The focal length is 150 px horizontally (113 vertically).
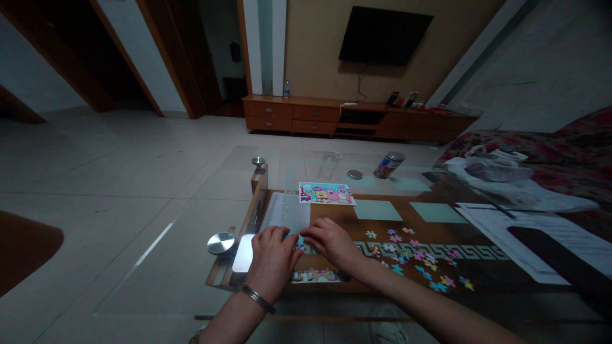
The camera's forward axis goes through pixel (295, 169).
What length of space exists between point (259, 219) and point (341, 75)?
74.91 inches

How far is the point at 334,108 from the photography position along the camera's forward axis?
1.474 m

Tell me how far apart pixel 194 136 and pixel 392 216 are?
72.64 inches

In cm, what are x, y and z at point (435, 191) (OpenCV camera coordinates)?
(66.6, 14.0, 71.3)

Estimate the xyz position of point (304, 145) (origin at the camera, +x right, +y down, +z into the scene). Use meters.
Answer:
(0.091, -0.335, 1.575)

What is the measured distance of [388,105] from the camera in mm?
1718

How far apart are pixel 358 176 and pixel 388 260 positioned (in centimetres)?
31.8

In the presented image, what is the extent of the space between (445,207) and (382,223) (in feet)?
1.144

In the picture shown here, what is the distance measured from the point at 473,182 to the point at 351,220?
0.495 m

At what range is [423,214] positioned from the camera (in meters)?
0.408

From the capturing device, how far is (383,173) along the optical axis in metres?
0.514

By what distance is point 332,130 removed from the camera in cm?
161.3

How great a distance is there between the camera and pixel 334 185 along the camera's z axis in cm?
47.2

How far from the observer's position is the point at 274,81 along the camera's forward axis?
5.063 ft

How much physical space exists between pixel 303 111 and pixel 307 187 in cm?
131.3

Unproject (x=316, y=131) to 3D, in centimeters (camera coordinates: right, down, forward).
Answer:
(22.2, -55.5, 161.9)

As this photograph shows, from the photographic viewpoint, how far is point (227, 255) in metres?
0.348

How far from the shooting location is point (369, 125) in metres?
1.586
